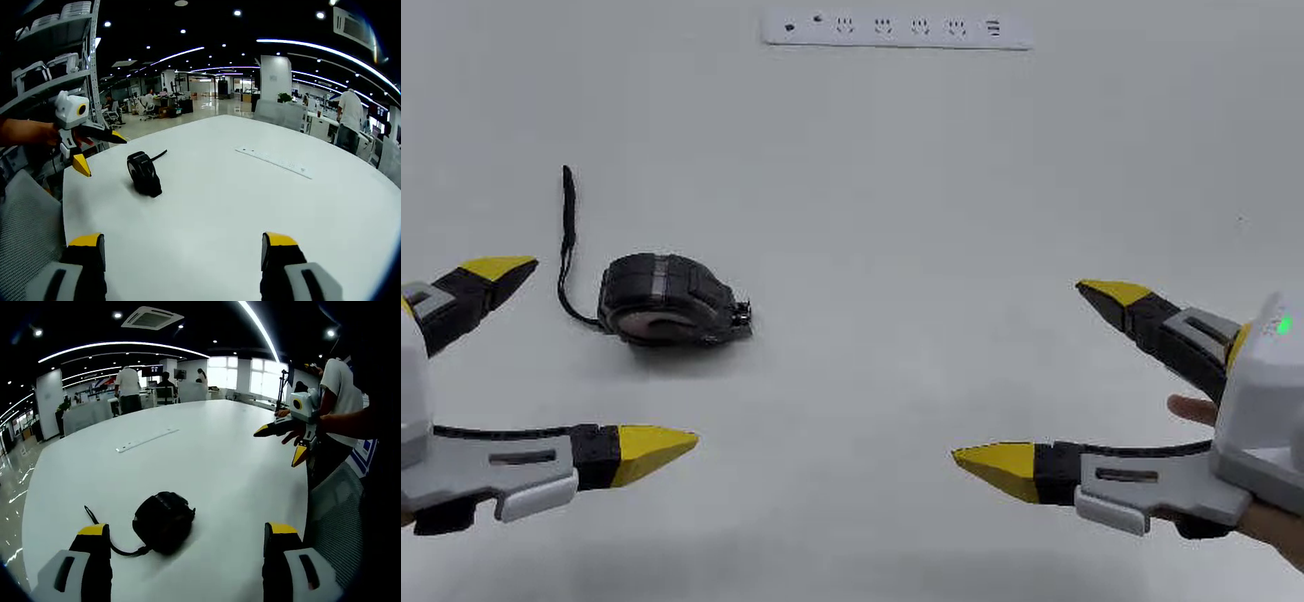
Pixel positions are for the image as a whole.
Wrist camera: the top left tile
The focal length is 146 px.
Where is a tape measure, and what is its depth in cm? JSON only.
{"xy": [144, 173], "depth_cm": 30.4}
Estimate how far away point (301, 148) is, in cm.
50.7
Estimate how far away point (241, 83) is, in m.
5.269
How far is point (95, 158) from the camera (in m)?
0.530
